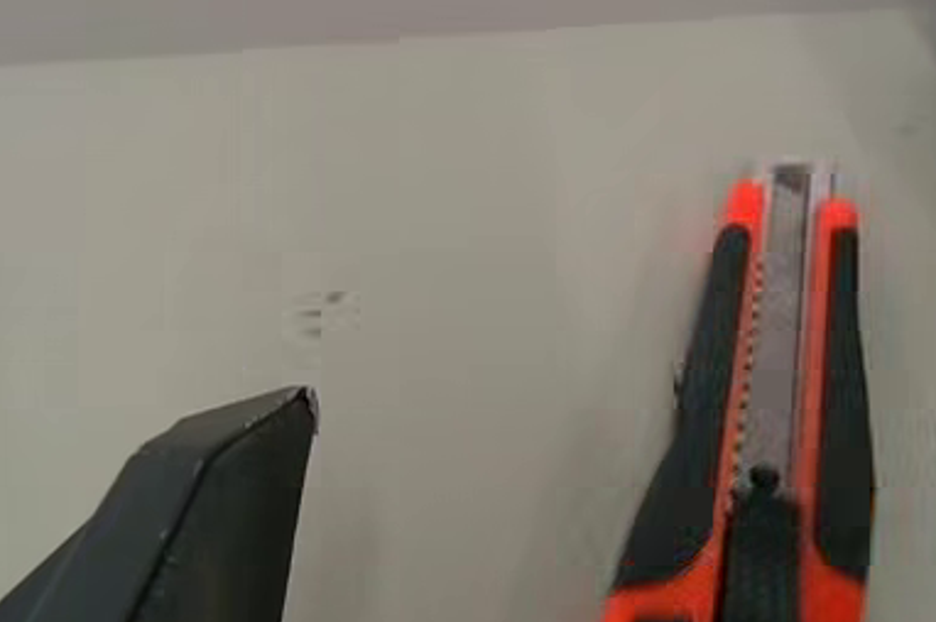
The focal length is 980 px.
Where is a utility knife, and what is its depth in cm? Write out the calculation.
Location: (741, 520)
Edge pixels: (651, 481), (872, 536)
Size in pixels = √((872 - 651)² + (536 - 481)²) = 228 px
True size ≈ 3.6 cm
Distance from the camera = focal length · true size / size in pixels = 980 · 3.6 / 228 = 15.5 cm
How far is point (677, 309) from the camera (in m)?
0.196
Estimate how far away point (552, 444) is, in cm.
17.3
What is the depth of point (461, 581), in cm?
15.3
